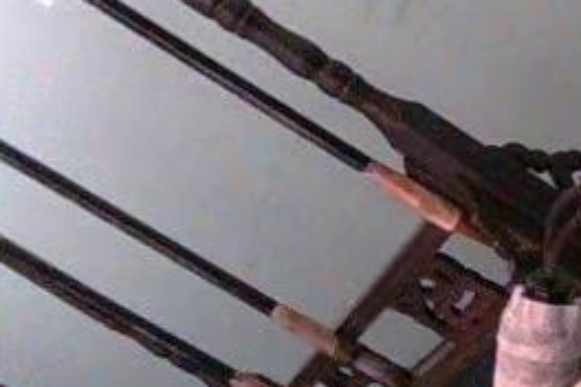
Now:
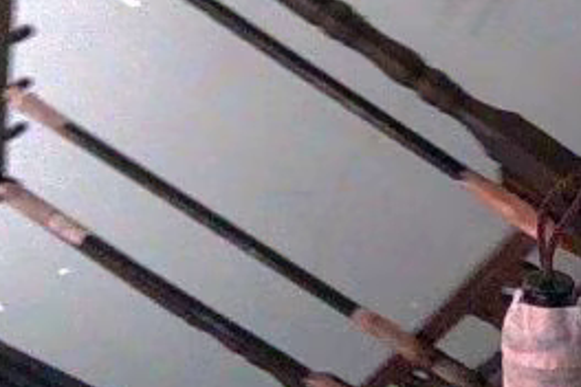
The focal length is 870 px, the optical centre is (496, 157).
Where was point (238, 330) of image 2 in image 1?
[161, 334]
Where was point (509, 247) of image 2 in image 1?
[421, 239]
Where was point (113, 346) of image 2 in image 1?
[47, 356]
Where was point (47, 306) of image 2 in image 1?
out of view
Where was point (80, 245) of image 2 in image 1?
out of view
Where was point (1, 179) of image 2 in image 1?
out of view
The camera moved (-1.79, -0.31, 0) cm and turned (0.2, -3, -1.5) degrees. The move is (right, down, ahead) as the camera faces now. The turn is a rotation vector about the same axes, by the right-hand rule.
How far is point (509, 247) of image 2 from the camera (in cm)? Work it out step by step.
Same point in image 1: (421, 239)
Lens distortion: small
With the camera's turn undone = (421, 239) rotated by (-0.2, 3, 1.5) degrees = (465, 240)
Shift in x = 465 - 509 = -44 px
Pixels from centre = 465 - 496 = -31 px
Depth = (focal length * move right - pixels from centre * move ahead) / shift = (870 * (-1.79) - (-31) * 0) / (-44) = (-1557.3 - 0) / (-44) = -1557.3 / (-44) = 35.4 cm
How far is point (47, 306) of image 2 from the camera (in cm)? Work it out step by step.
Same point in image 1: out of view, so can't triangulate
Depth by eye ≈ 96.9 cm
